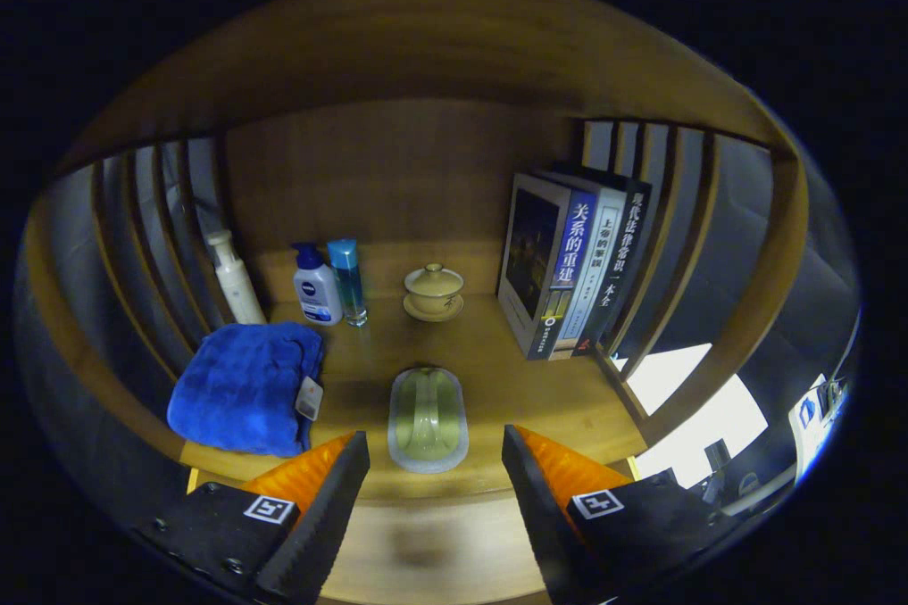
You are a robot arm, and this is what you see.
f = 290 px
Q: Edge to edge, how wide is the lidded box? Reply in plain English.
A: roughly 7.5 centimetres
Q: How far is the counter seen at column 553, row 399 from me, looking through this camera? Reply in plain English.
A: I'd say 31.5 centimetres.
